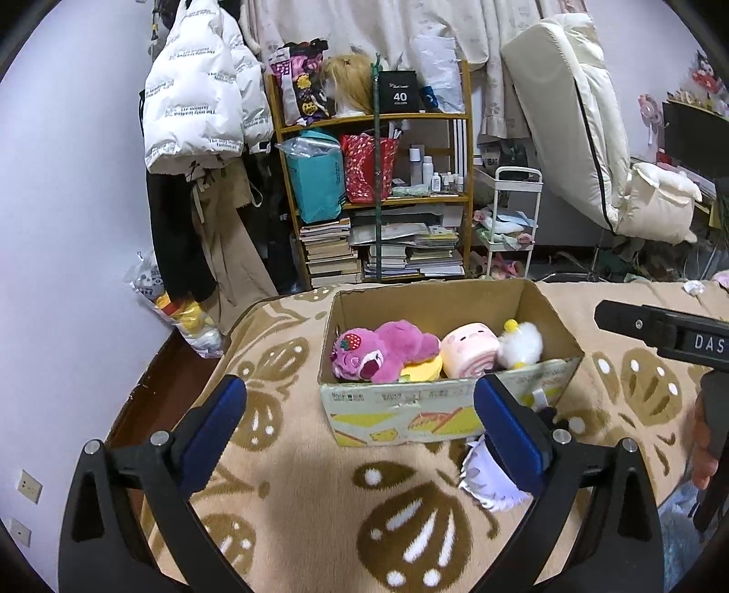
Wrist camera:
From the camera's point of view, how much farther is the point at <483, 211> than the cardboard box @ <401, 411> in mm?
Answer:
764 mm.
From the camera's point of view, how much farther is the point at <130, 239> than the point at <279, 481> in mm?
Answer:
514 mm.
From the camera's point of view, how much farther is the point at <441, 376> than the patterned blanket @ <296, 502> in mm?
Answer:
99 mm.
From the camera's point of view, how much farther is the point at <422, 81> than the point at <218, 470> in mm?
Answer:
514 mm.
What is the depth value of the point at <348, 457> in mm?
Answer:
265 mm.
